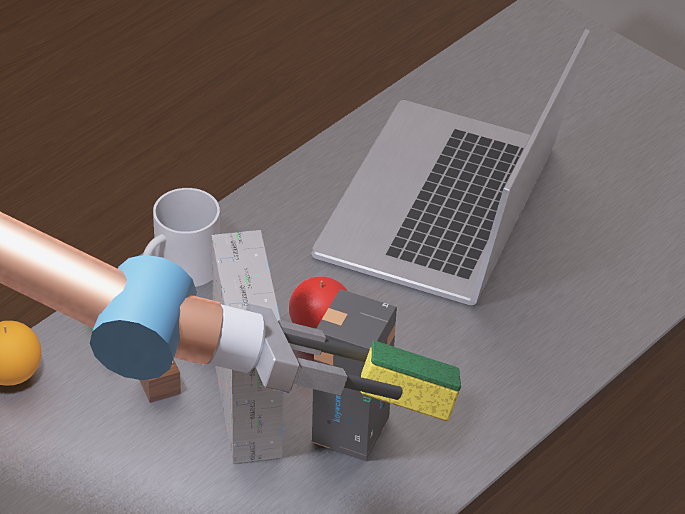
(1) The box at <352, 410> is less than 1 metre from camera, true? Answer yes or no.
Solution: no
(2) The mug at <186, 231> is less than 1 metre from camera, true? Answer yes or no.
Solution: no
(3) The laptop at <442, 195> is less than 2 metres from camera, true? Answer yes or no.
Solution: no
